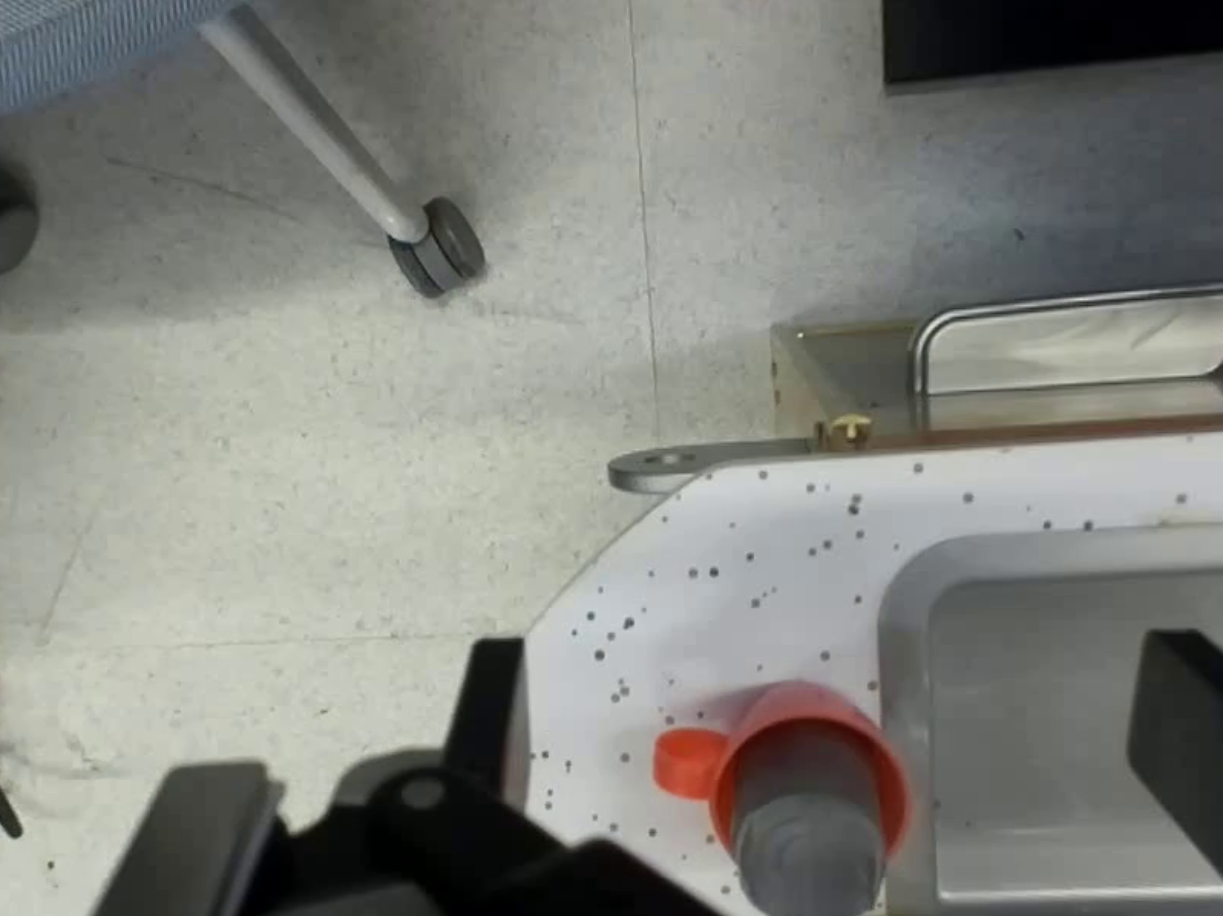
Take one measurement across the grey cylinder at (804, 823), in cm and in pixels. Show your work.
Physical span ≈ 3.9 cm
Opposite edges: (731, 825), (880, 822)
Span in pixels = √((880 - 731)² + (825 - 822)²) = 149 px
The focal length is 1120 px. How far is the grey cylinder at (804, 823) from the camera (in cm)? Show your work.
Depth = focal length × physical span / span in pixels = 1120 × 3.9 / 149 = 29.3 cm
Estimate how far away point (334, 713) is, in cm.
99.2
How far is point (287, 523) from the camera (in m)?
0.956
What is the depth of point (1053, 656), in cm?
41.0
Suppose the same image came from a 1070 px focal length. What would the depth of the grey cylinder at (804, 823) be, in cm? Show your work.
Depth = focal length × physical span / span in pixels = 1070 × 3.9 / 149 = 28.0 cm
